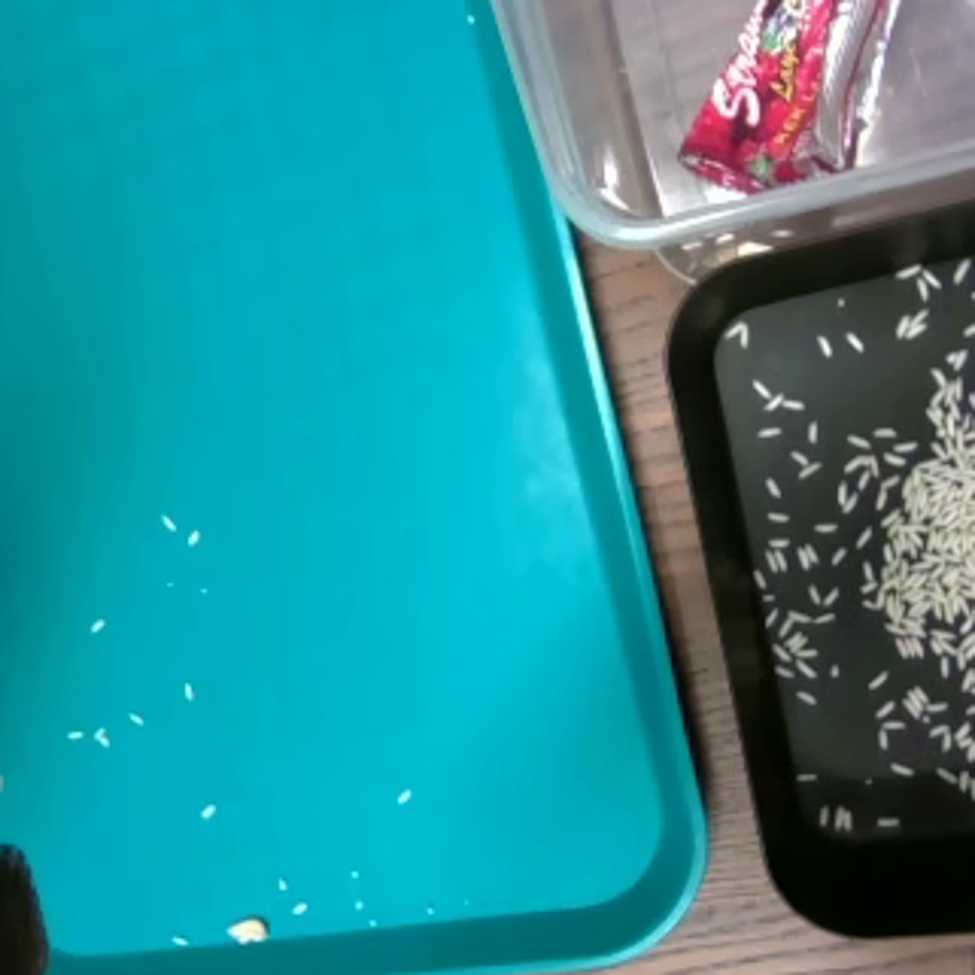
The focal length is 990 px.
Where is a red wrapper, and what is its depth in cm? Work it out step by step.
Pixel: (800, 74)
Opposite edges: (724, 71), (865, 109)
Apparent size = √((865 − 724)² + (109 − 71)²) = 146 px
Physical size ≈ 3.9 cm
Distance from the camera = focal length × physical size ÷ apparent size = 990 × 3.9 ÷ 146 = 26.4 cm
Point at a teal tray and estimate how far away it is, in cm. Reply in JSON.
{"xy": [153, 238], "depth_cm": 33.3}
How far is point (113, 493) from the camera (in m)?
0.352
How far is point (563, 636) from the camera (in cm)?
31.5
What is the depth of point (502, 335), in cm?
30.5
